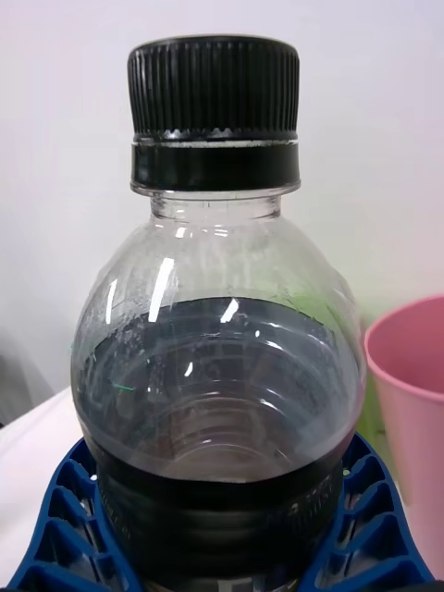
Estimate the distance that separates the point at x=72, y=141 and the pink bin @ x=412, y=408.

approx. 67.8 cm

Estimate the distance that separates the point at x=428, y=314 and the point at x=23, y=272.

approx. 108.4 cm

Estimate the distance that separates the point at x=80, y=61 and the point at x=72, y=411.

approx. 72.1 cm

